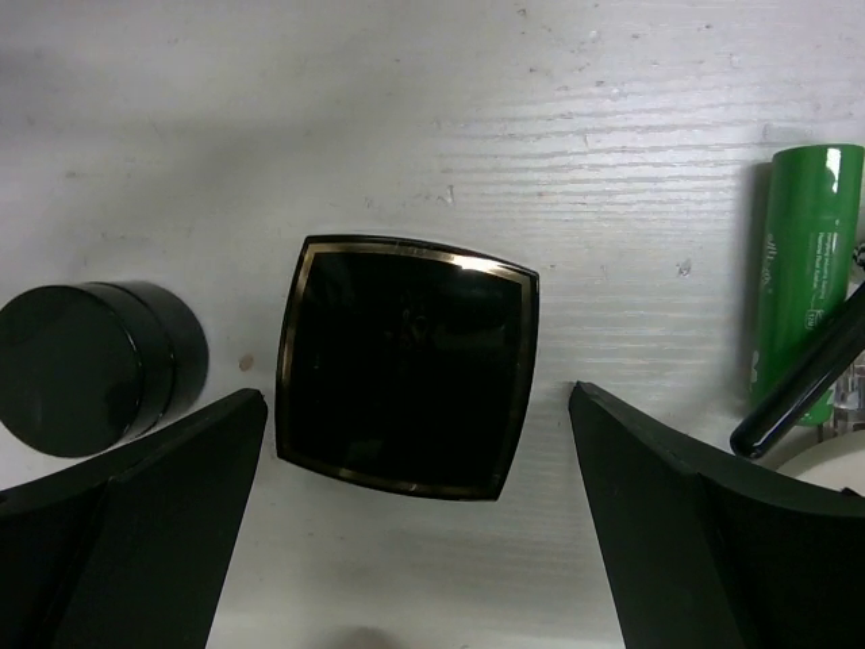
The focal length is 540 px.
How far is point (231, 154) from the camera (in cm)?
15.5
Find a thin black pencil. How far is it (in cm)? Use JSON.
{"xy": [804, 372], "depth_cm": 12.1}
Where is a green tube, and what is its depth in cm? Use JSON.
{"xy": [798, 271], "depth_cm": 12.9}
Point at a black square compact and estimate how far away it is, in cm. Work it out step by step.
Position in the image: (407, 367)
Edges: (280, 345), (530, 387)
Span in the image = √((530 - 280)² + (387 - 345)²) = 254 px
Real span ≈ 6.7 cm
Depth = focal length · real span / span in the image = 540 · 6.7 / 254 = 14.2 cm
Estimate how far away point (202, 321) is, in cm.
16.2
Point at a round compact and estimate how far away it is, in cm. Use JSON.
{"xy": [88, 367], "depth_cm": 13.3}
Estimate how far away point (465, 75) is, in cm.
14.5
